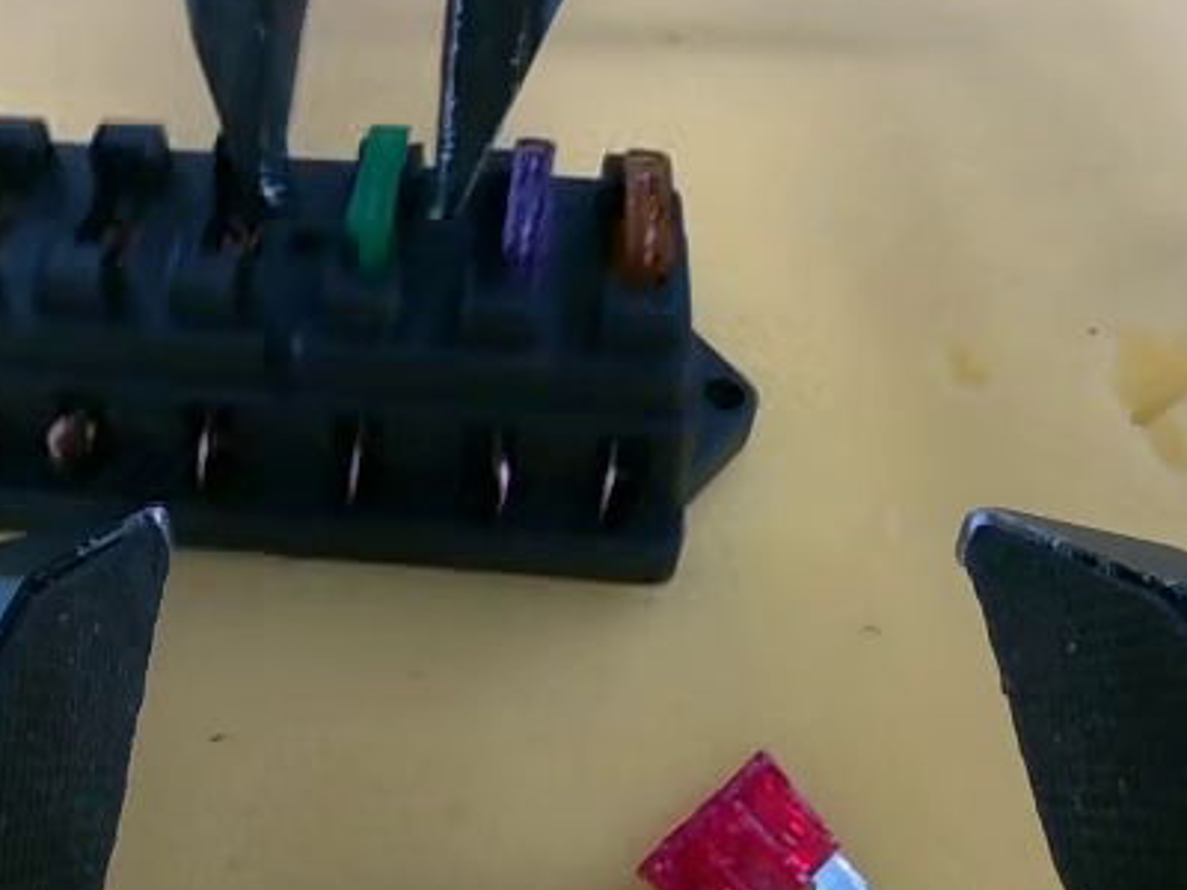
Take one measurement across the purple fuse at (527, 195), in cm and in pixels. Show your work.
Actual size ≈ 1.7 cm
Opposite edges: (522, 280), (531, 141)
Apparent size = √((531 - 522)² + (280 - 141)²) = 139 px
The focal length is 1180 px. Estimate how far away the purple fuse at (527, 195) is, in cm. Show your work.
Depth = focal length × actual size / apparent size = 1180 × 1.7 / 139 = 14.4 cm
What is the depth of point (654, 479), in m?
0.139
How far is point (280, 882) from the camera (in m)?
0.125
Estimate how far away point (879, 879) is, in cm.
12.2
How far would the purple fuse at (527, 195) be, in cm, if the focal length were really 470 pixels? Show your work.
Depth = focal length × actual size / apparent size = 470 × 1.7 / 139 = 5.7 cm
